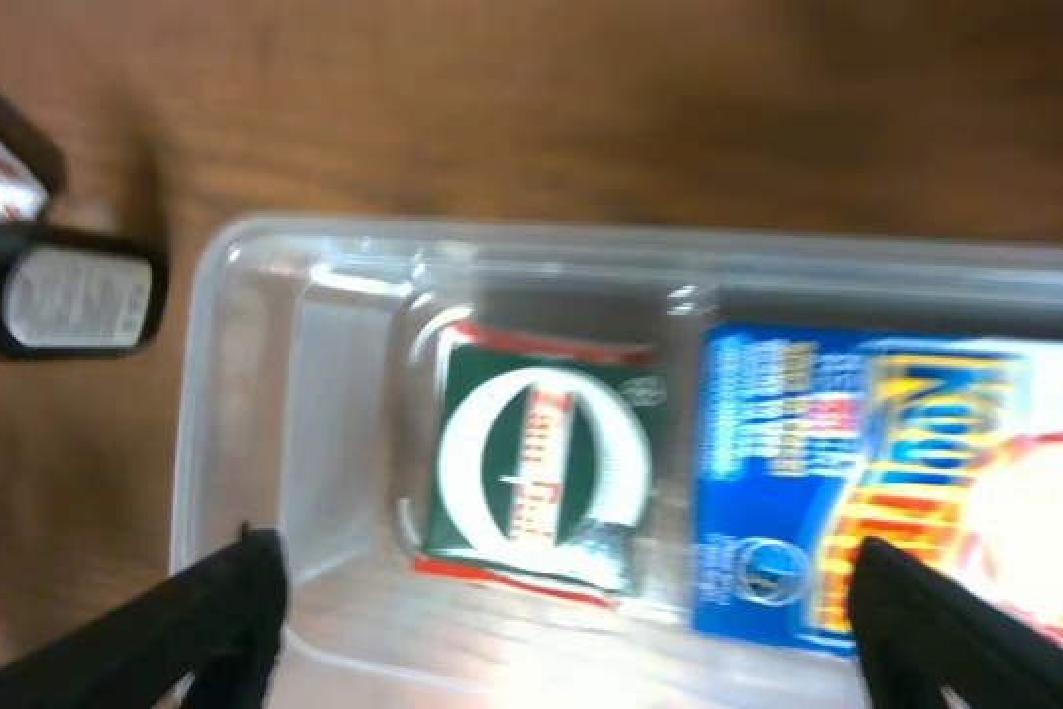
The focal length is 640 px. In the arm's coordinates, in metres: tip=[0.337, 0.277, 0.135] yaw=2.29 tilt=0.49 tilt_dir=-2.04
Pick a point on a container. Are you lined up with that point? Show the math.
Container: pixel (329, 294)
Going straight down, the gripper lands at: (625, 490)
Offset right in the picture ≈ -0.129 m
Offset up in the picture ≈ 0.062 m
Picture right, in the arm's axes = (cos(yaw), sin(yaw)) = (cos(2.29), sin(2.29)) = (-0.659, 0.752)
Picture up, in the arm's axes = (-sin(yaw), cos(yaw)) = (-0.752, -0.659)
Move = offset right * picture right + offset up * picture up = -0.129 * (-0.659, 0.752) + 0.062 * (-0.752, -0.659) = (0.038, -0.138) m
Goal = tip + move = (0.337, 0.277) + (0.038, -0.138) = (0.375, 0.139) m
Distance to move = sqrt(0.038^2 + (-0.138)^2) = 0.143 m
Lined up (within 0.02 m)? 0.143 >= 0.02, so no
